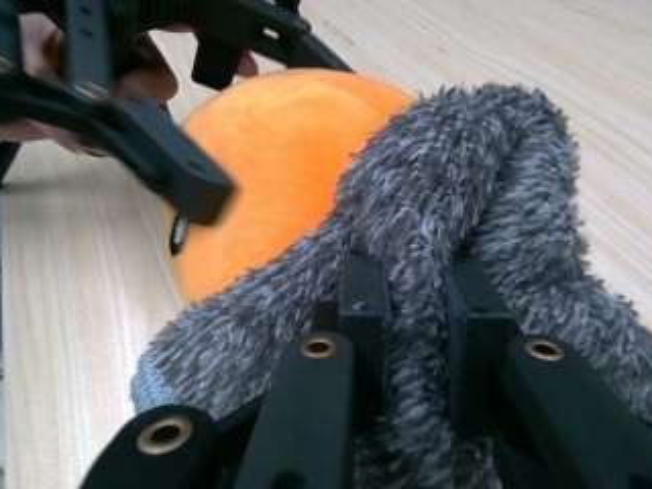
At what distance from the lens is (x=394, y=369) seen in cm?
7.9

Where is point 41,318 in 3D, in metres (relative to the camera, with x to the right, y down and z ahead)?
(-0.143, 0.038, 0.234)

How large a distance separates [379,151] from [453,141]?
1.5 centimetres

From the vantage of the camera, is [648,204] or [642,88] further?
[642,88]

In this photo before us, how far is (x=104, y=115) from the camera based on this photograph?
130 mm

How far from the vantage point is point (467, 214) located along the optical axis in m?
0.088

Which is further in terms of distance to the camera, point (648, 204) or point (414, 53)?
point (414, 53)

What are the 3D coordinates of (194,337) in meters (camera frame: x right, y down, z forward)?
(-0.026, 0.018, 0.090)

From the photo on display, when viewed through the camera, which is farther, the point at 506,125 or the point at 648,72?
the point at 648,72

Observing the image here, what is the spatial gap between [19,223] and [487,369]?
0.999 ft

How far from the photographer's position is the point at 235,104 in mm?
145

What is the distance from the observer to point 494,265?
0.088 m

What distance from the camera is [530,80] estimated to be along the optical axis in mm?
325

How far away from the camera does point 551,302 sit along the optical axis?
0.086 meters

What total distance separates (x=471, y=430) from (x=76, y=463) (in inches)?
6.91

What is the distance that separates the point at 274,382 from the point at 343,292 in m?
0.022

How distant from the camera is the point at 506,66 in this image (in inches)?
13.43

